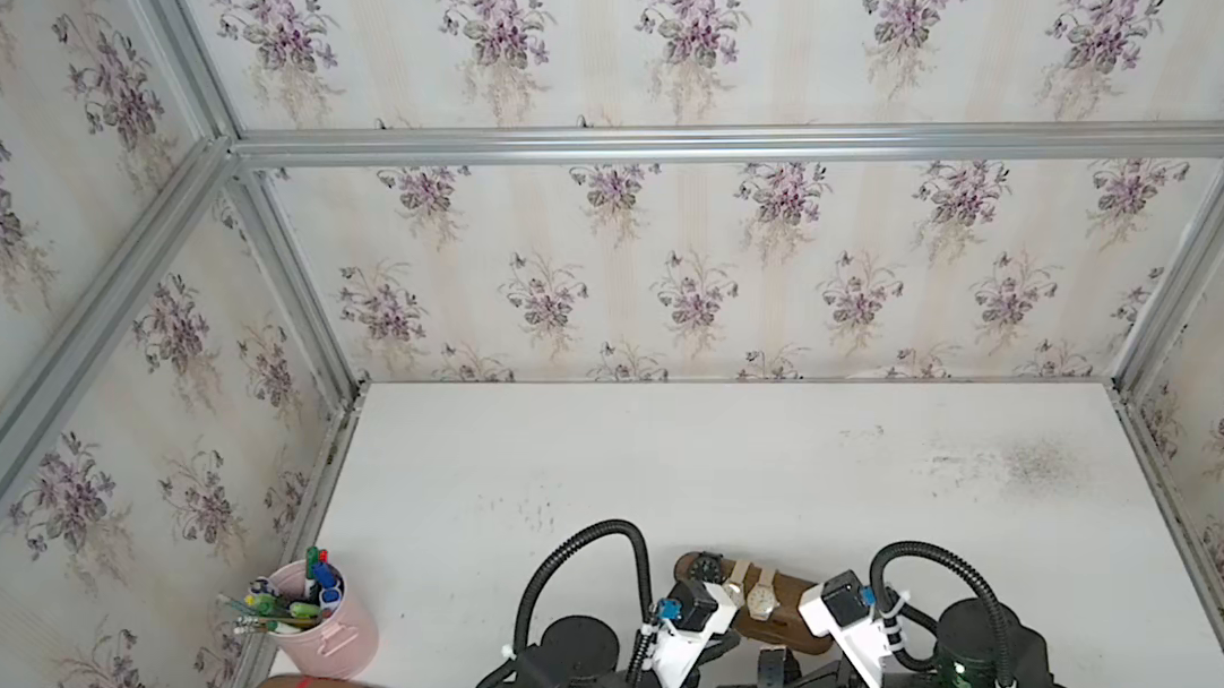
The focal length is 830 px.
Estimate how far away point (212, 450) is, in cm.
94.9
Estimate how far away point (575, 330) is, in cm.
118.6
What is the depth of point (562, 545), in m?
0.534
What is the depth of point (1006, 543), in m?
1.076
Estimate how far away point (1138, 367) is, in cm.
121.6
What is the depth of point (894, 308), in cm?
117.5
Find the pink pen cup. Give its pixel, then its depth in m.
(307, 605), 0.841 m
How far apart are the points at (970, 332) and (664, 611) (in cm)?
77.7
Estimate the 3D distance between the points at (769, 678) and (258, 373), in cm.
77.8
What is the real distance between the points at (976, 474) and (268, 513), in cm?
93.1
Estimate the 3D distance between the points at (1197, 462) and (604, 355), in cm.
83.7
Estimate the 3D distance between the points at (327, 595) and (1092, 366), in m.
1.090
